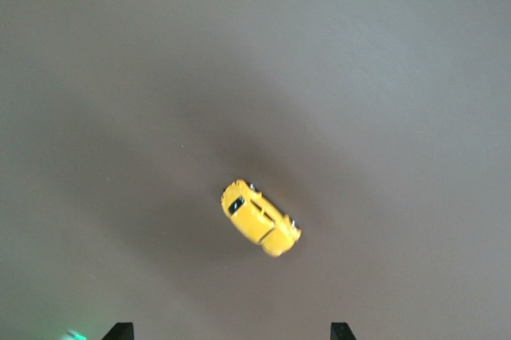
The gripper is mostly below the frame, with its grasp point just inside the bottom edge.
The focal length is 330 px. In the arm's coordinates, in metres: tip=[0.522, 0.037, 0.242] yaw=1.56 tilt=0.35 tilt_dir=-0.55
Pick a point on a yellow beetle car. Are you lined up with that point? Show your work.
Yellow beetle car: at (271, 229)
Going straight down, the gripper lands at: (284, 175)
Offset right in the image ≈ -0.010 m
Offset up in the image ≈ -0.055 m
Image right, in the arm's axes = (cos(yaw), sin(yaw)) = (cos(1.56), sin(1.56)) = (0.011, 1.000)
Image up, in the arm's axes = (-sin(yaw), cos(yaw)) = (-1.000, 0.011)
Move = offset right × image right + offset up × image up = -0.010 × (0.011, 1.000) + (-0.055) × (-1.000, 0.011) = (0.055, -0.011) m
Target = tip + move = (0.522, 0.037) + (0.055, -0.011) = (0.577, 0.026) m
Distance to move = √(0.055² + (-0.011)²) = 0.056 m
Lined up (within 0.02 m)? 0.056 ≥ 0.02, so no
